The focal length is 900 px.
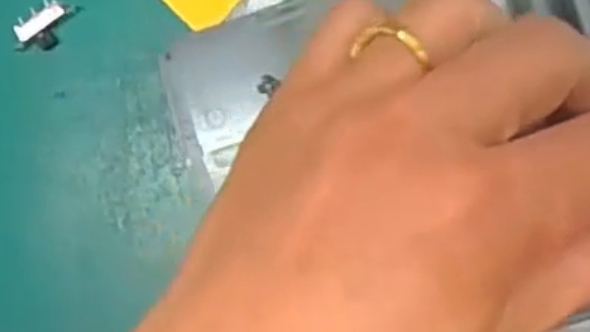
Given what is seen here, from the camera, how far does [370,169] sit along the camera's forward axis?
0.170 metres

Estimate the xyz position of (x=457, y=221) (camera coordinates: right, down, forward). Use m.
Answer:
(0.029, 0.010, 0.164)

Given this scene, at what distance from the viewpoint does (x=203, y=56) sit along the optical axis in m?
0.271

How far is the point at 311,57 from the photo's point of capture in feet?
0.693

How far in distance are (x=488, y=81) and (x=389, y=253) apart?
4.5cm

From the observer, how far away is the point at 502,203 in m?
0.166

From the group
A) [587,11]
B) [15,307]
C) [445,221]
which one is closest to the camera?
[445,221]

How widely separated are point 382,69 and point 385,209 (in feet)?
0.136

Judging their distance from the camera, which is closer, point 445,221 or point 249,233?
point 445,221

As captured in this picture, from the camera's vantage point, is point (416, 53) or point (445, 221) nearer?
point (445, 221)

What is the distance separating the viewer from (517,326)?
0.195m

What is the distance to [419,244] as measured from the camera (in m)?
0.165

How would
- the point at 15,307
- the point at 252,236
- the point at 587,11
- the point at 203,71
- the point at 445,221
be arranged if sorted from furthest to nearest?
the point at 15,307, the point at 203,71, the point at 587,11, the point at 252,236, the point at 445,221

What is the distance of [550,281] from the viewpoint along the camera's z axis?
19.7 centimetres

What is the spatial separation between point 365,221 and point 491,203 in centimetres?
2.3

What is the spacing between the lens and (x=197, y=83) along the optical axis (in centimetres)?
26.9

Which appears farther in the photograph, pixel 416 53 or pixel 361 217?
pixel 416 53

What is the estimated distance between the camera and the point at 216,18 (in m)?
0.271

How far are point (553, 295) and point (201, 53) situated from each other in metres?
0.128

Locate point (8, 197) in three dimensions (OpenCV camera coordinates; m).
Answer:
(-0.118, 0.013, 0.375)

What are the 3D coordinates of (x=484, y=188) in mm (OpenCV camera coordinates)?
(35, 4, 166)

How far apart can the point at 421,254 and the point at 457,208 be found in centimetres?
1.1
